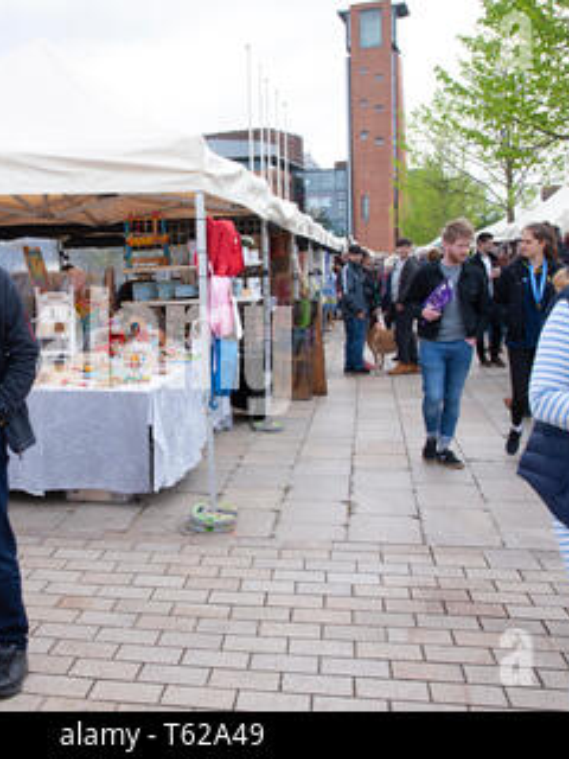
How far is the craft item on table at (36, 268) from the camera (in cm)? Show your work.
Edges: (30, 246), (43, 290)
True size ≈ 39.9 cm
Size in pixels = √((43 - 30)² + (290 - 246)²) = 46 px
Focal length ≈ 830 px
Distance from the camera = focal length × true size / size in pixels = 830 × 39.9 / 46 = 719.9 cm
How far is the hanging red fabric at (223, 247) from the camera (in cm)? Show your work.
Edges: (221, 218), (228, 277)
True size ≈ 39.2 cm
Size in pixels = √((228 - 221)² + (277 - 218)²) = 59 px
Distance from the camera = focal length × true size / size in pixels = 830 × 39.2 / 59 = 551.5 cm
